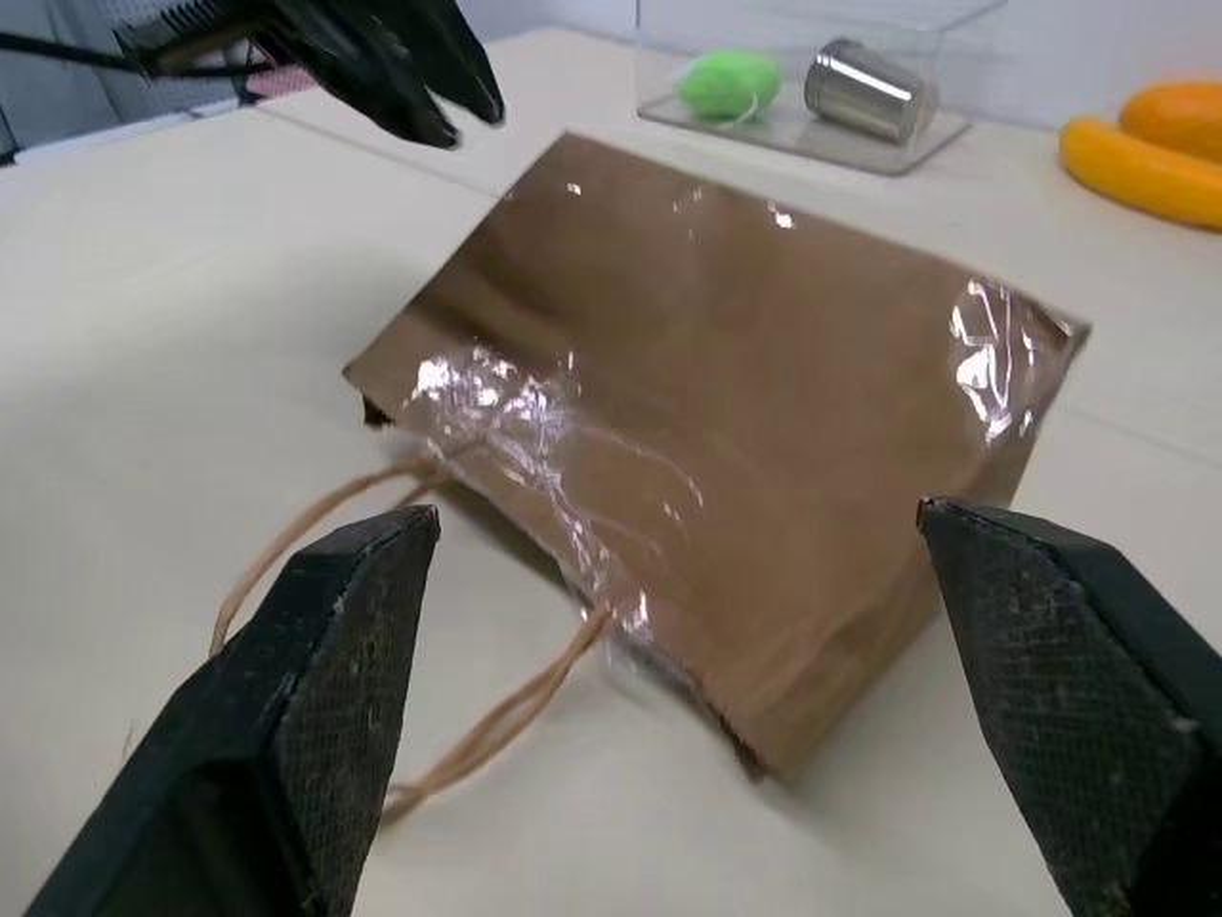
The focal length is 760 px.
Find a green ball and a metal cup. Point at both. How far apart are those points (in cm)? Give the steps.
Green ball: at (728, 85), depth ≈ 58.6 cm
Metal cup: at (860, 90), depth ≈ 56.8 cm
Gap in the image plane ≈ 9.8 cm
Depth gap = 58.6 − 56.8 = 1.8 cm
Distance = √(gap in the image plane² + depth gap²) = √(9.8² + 1.8²) = 10.0 cm
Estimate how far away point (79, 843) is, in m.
0.054
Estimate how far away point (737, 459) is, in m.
0.221
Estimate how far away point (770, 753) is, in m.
0.188
